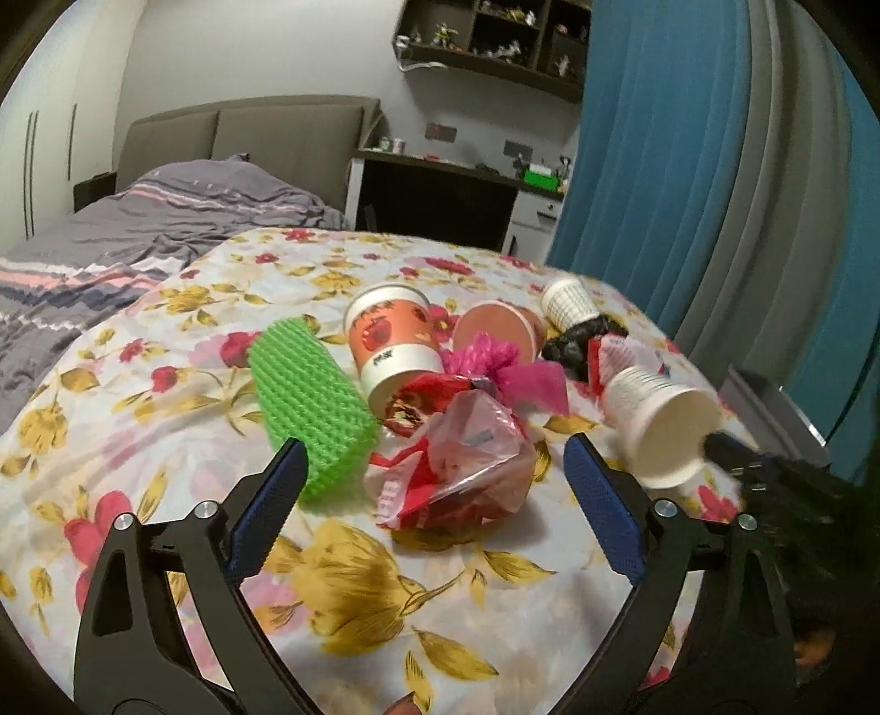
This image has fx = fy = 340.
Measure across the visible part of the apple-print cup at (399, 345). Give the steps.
Real size ≈ 5.7 cm
Endpoints: (354, 359), (434, 336)
Size in the image = √((434 − 354)² + (359 − 336)²) = 83 px
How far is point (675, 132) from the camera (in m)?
0.605
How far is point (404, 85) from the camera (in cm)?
146.5
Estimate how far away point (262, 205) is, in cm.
121.5
